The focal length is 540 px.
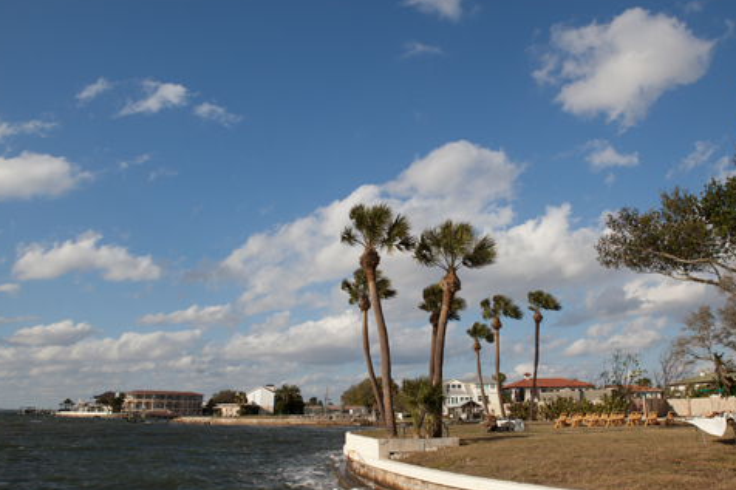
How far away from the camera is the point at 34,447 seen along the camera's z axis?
43110 mm

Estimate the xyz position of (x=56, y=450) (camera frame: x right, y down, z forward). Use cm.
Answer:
(-2244, 1485, 4021)

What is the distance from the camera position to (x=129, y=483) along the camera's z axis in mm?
23149

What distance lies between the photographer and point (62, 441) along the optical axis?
167 feet

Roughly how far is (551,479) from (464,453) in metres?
5.17

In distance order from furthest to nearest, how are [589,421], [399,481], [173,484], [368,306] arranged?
[368,306], [589,421], [173,484], [399,481]

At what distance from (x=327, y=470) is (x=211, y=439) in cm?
3666

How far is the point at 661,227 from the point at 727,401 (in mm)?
24003

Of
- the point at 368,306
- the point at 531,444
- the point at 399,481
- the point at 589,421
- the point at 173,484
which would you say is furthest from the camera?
the point at 368,306

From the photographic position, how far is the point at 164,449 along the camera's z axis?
43182 mm

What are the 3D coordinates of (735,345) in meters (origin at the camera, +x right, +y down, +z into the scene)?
(25.99, 7.11, 36.76)

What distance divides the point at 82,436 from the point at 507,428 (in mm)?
50653

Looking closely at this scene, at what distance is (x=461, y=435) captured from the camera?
2627cm

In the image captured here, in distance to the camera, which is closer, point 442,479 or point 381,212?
point 442,479

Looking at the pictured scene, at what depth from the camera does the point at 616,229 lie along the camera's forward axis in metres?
17.7

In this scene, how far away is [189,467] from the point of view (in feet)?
95.8

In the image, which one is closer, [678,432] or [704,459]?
[704,459]

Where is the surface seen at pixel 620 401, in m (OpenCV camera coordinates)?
(16.89, 10.41, 35.11)

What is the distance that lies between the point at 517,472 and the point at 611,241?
9412mm

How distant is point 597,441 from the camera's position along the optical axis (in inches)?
683

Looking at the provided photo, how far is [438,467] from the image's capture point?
46.0ft

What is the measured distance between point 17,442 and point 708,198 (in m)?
54.9
